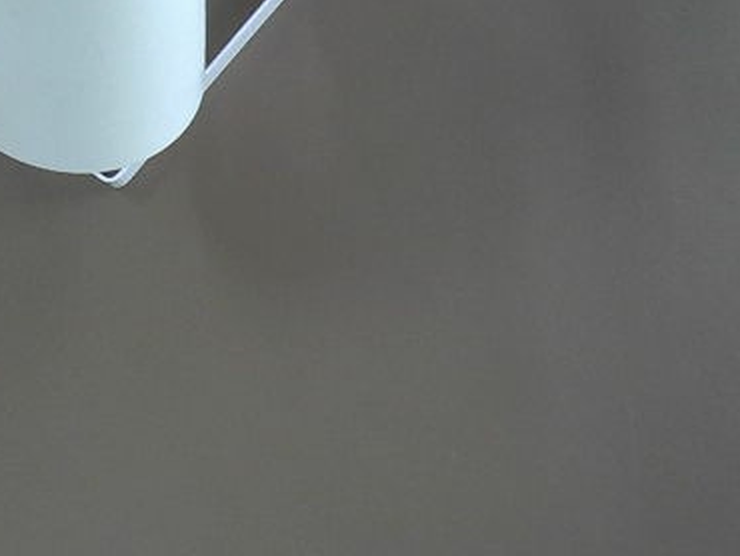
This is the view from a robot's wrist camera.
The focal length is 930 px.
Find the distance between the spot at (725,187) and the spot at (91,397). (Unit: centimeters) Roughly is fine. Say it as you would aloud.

Twenty-six centimetres.

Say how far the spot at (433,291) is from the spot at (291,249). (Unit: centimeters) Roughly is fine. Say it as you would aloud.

Six centimetres.

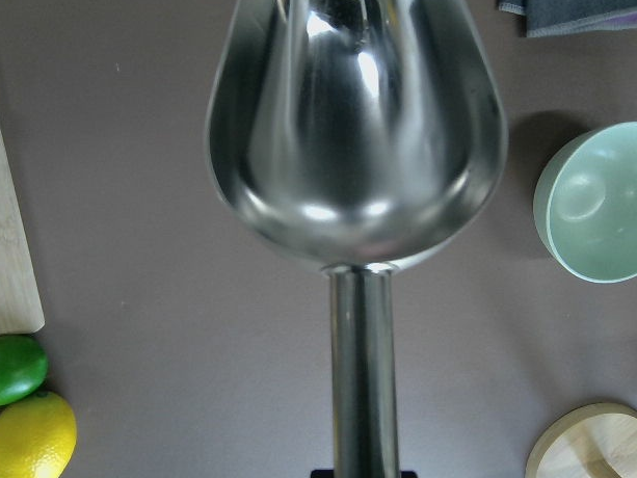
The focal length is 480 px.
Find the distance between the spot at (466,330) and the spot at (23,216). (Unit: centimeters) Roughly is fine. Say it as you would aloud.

Forty centimetres.

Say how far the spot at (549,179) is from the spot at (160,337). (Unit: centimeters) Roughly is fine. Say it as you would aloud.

Thirty-six centimetres.

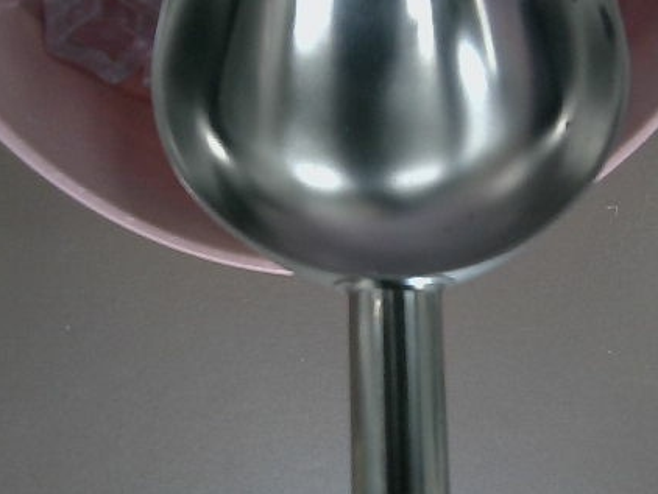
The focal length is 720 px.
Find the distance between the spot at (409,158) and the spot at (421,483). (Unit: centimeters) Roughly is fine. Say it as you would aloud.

Five centimetres.

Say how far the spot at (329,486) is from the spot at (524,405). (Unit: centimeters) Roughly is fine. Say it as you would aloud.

Nine centimetres.

